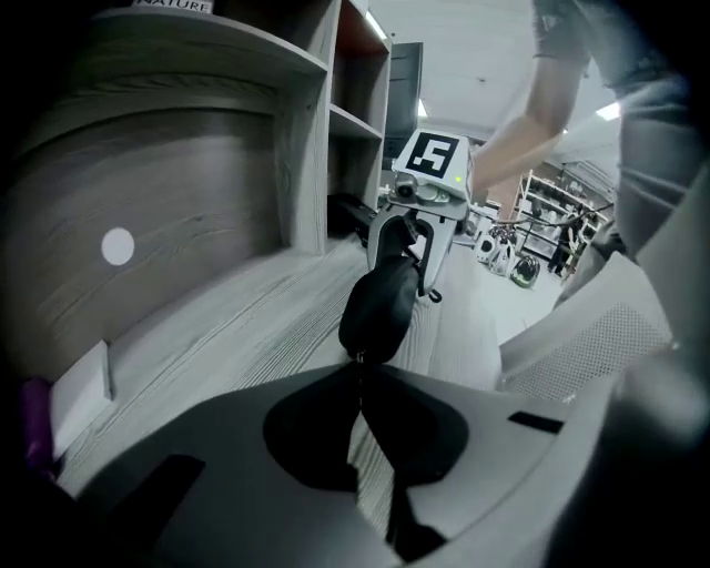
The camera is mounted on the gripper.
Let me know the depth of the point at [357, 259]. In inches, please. 13.3 inches
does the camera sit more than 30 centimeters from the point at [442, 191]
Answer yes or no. No
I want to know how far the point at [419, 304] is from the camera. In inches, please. 9.1 inches
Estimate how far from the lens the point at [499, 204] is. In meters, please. 2.839 meters
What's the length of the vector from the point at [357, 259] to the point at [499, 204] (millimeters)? 4368 millimeters
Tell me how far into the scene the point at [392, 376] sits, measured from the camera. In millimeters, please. 88 millimeters
